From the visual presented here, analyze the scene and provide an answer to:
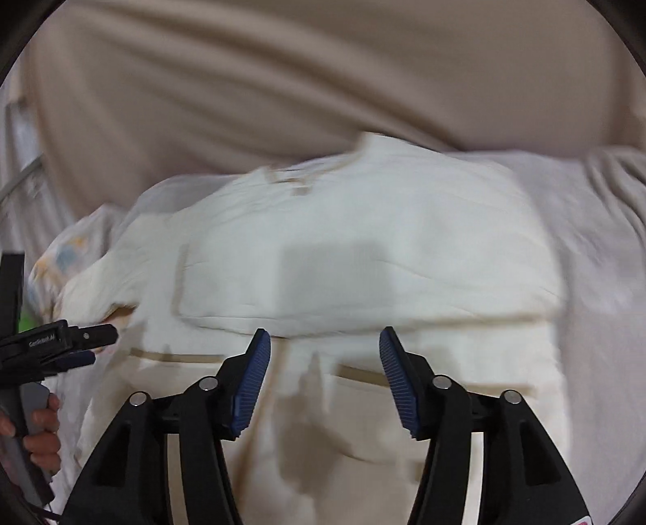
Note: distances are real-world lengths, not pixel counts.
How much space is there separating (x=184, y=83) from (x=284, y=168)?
0.260m

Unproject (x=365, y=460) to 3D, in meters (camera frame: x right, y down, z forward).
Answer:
(0.028, 0.131, 0.128)

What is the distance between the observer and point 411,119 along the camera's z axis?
33.3 centimetres

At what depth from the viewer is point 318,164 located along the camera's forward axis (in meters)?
0.415

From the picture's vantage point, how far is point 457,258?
8.29 inches

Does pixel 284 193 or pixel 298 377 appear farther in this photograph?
pixel 284 193

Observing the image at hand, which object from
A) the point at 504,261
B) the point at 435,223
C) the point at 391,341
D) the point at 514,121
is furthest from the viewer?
the point at 514,121

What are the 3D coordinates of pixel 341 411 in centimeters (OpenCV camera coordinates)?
(1.3, 10.8, 16.1)

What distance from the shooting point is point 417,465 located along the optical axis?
0.115 meters

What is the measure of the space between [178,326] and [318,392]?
198 mm

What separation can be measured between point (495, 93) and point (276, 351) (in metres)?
0.453

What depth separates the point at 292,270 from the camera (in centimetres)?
27.5

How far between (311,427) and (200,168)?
53.7cm

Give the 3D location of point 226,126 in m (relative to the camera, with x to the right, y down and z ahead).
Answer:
(-0.177, -0.250, 0.390)

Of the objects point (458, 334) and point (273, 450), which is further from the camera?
point (458, 334)

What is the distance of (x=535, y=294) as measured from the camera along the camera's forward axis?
170 mm

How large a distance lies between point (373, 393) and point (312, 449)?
62 millimetres

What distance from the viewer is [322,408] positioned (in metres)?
0.168

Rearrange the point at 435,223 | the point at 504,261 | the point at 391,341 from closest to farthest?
the point at 391,341 → the point at 504,261 → the point at 435,223

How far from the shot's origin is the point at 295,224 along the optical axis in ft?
1.006

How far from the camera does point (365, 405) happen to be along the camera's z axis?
159mm

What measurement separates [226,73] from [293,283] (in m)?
0.344

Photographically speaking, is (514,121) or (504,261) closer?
(504,261)
